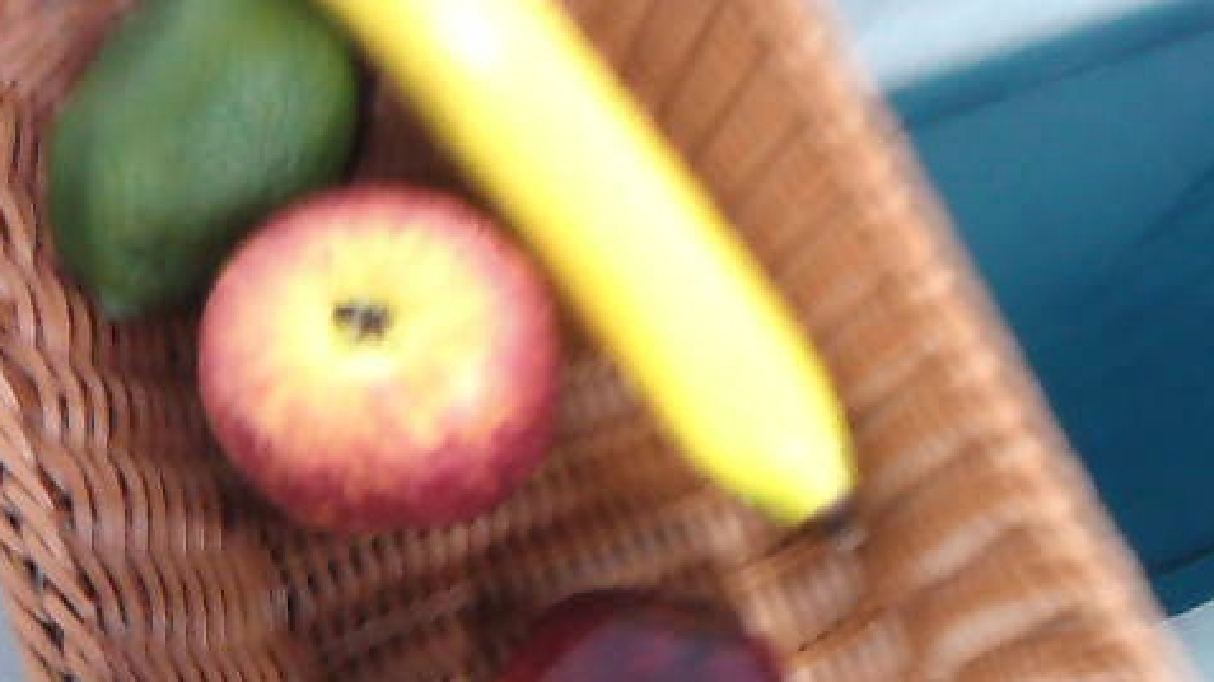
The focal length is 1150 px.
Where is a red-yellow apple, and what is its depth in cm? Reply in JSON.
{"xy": [383, 352], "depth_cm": 21.8}
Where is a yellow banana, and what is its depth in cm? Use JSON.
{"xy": [561, 184], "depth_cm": 25.8}
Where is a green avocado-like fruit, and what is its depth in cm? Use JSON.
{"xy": [197, 120], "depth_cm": 24.1}
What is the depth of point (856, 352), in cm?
26.9
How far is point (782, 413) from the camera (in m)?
0.254
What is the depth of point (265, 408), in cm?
21.7
